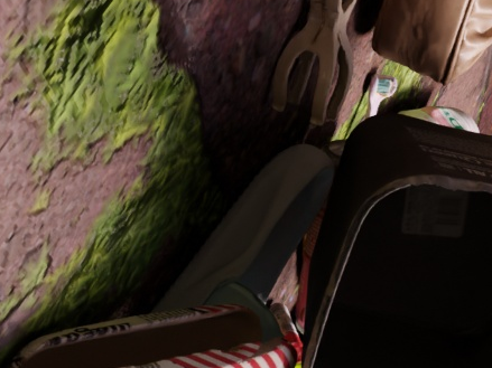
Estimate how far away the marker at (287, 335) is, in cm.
77.1
